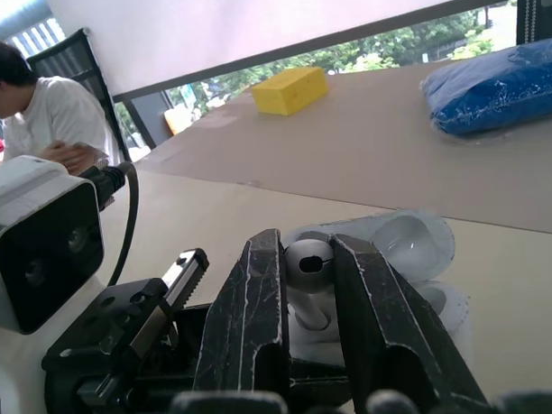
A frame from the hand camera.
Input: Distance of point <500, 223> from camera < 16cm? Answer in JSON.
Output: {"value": false}
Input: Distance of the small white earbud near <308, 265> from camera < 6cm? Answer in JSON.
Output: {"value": false}
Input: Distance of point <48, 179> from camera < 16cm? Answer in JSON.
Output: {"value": true}
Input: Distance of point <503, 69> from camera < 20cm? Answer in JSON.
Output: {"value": false}
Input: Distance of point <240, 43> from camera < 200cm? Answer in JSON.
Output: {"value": true}
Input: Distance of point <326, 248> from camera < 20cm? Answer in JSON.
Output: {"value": true}
